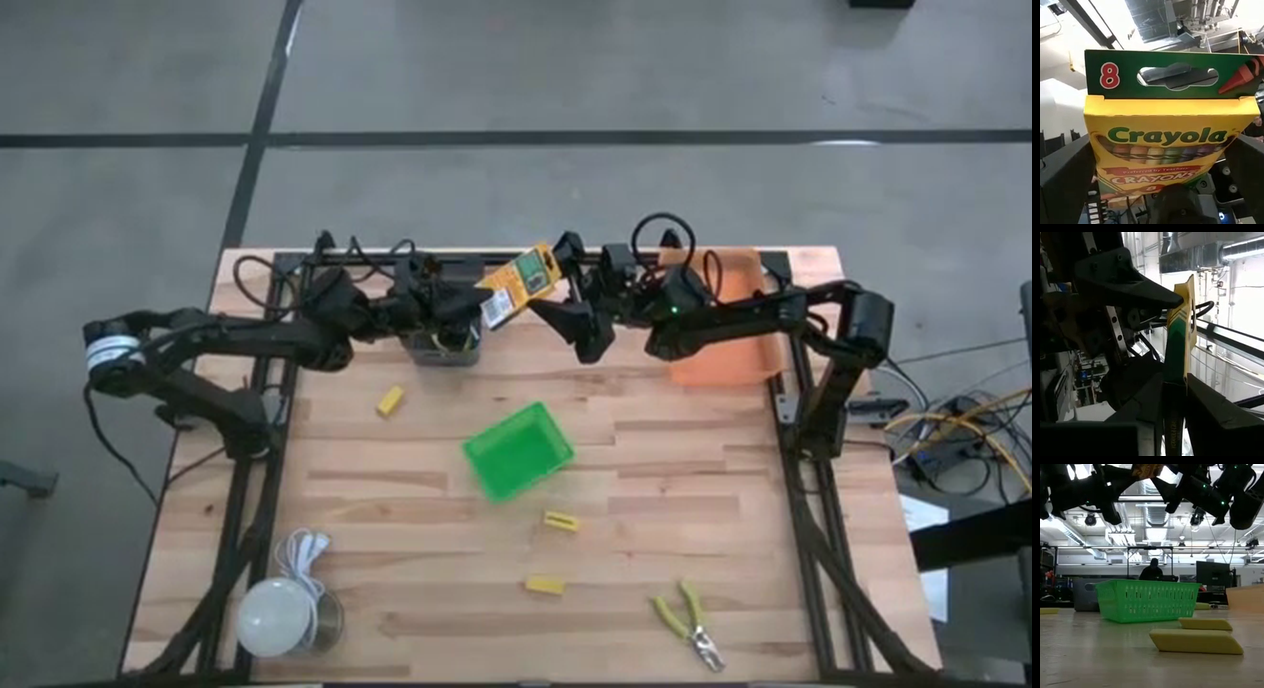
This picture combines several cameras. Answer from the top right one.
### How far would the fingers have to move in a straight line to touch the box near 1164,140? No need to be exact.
17 millimeters.

